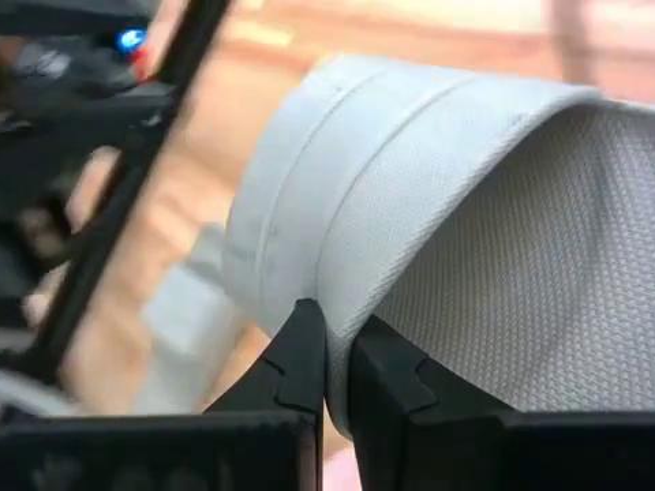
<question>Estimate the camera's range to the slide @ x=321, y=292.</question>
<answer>10.1 centimetres</answer>
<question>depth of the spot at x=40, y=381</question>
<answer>61.6 centimetres</answer>
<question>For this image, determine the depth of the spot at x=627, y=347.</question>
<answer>12.6 centimetres</answer>
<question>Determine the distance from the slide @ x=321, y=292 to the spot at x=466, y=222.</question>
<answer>6.8 centimetres</answer>
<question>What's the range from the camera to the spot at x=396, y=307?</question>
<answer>14.6 centimetres</answer>
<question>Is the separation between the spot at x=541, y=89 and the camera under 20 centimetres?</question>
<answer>yep</answer>
